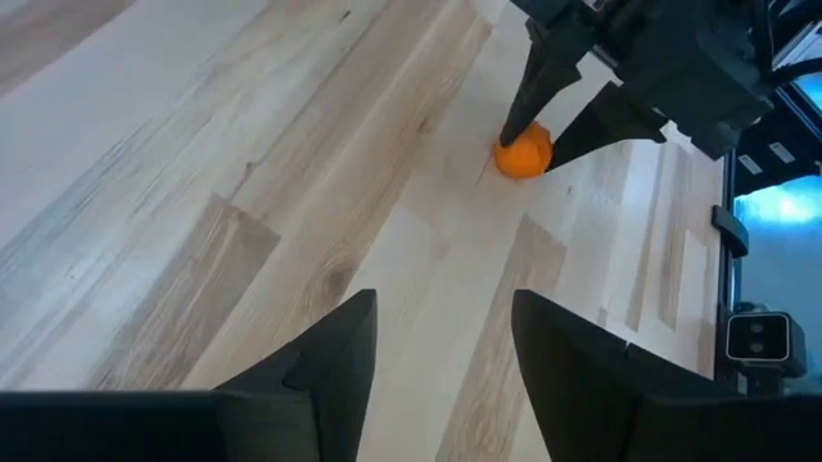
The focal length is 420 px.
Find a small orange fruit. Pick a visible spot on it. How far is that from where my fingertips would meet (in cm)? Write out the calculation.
Where the fingertips would meet: pixel (452, 308), depth: about 11.0 cm
Small orange fruit: pixel (523, 159), depth: about 29.4 cm
Ahead = object depth - fingertip depth = 29.4 - 11.0 = 18.4 cm
Right of the fingertips: about 6.7 cm
Down from the fingertips: about -7.2 cm
Distance = sqrt(ahead^2 + right^2 + down^2) = sqrt(18.4^2 + 6.7^2 + (-7.2)^2) = 20.9 cm
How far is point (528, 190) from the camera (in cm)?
31.4
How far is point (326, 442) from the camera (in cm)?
6.3
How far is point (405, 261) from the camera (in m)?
0.25
